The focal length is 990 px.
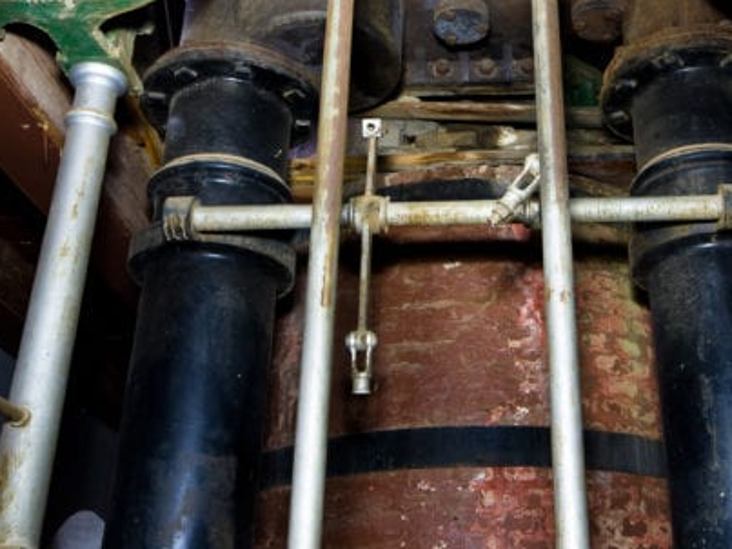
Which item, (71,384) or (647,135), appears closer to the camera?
(647,135)

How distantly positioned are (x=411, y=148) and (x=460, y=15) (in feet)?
1.21

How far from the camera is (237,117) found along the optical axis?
2.24 meters

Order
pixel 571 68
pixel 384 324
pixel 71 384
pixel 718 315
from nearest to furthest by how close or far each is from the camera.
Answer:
pixel 718 315
pixel 384 324
pixel 571 68
pixel 71 384

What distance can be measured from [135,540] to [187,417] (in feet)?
0.79

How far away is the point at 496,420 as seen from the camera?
2054 millimetres

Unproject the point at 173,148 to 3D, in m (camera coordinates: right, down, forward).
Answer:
(-0.42, -0.28, 2.25)

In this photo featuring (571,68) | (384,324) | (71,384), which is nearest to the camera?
(384,324)

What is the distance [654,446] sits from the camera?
6.91 feet

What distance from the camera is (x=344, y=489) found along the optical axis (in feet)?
6.72

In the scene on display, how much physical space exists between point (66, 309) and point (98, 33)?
0.64 metres

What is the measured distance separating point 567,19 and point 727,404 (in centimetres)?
116

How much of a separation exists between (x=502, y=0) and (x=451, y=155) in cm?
51

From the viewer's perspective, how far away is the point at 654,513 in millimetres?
2039

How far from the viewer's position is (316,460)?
4.54ft

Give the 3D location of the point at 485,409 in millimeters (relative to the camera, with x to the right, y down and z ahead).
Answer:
(258, 283, 2070)

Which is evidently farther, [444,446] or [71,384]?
[71,384]

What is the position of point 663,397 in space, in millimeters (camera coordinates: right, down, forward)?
(599, 245, 1930)

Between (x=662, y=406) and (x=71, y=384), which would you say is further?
(x=71, y=384)

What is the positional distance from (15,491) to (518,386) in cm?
98

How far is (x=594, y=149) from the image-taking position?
252 cm

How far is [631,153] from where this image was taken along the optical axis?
2.49 metres

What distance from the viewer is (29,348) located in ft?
6.43
